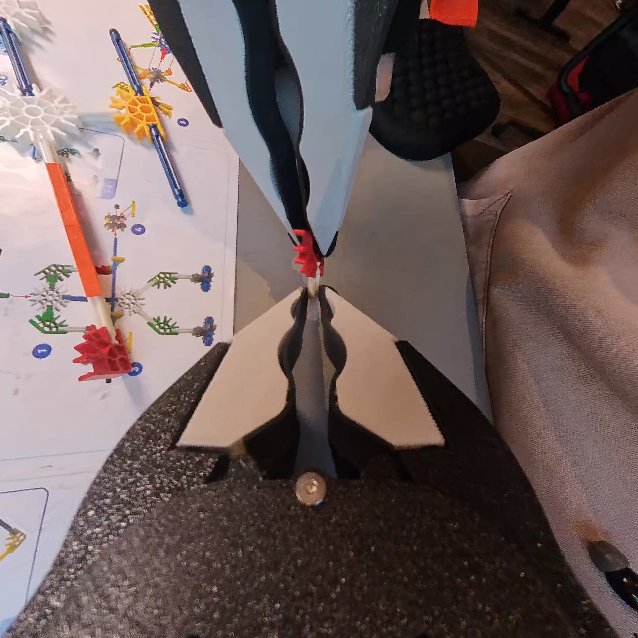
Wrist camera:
Q: For this photo, is pixel 404,13 or pixel 12,434 closer to the camera?
A: pixel 404,13
Q: Which is at a greater distance from the camera, pixel 81,114 or pixel 437,159?
A: pixel 437,159
Q: Is pixel 393,213 farther from the camera than pixel 222,291, or is it the other way around?
A: pixel 393,213
Q: What is the depth value of pixel 388,50 in centimeters? Leave out the unit.
A: 9.0
